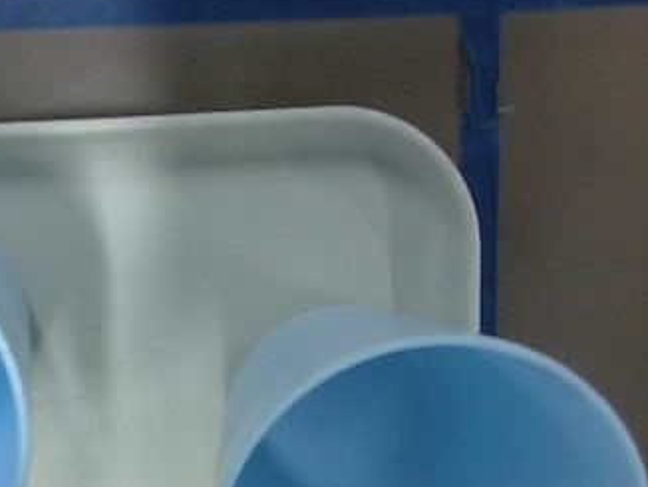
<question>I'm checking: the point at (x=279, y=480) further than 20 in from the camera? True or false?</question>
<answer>false</answer>
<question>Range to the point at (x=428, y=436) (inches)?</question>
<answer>9.4 in</answer>
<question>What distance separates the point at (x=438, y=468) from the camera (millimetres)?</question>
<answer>231 mm</answer>
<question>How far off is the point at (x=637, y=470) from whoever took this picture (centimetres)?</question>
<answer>16.1 cm</answer>
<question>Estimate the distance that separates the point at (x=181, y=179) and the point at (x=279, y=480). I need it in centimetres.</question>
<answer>8.0 cm</answer>
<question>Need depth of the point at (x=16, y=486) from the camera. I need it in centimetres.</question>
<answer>14.7 cm</answer>
